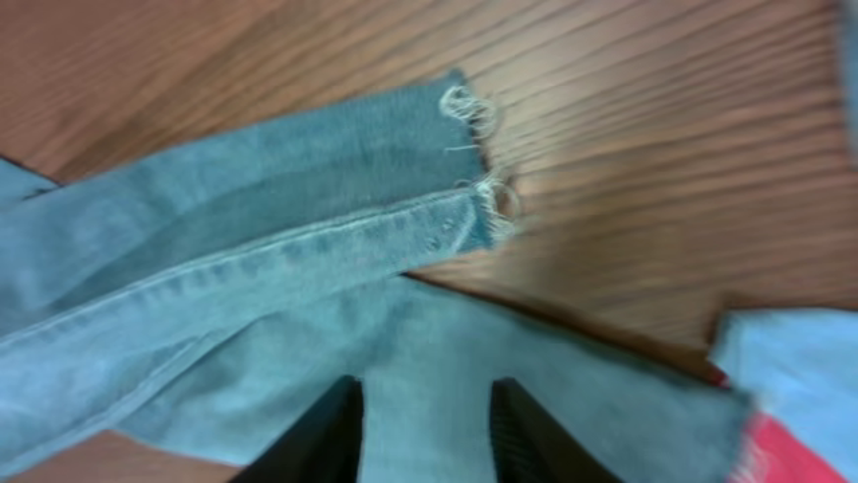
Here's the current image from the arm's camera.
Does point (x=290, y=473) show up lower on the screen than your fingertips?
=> yes
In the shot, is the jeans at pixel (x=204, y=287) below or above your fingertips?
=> above
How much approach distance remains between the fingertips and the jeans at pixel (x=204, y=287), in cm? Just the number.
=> 16.2
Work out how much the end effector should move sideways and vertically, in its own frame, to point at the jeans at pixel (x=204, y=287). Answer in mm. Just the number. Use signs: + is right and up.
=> (-140, -69)
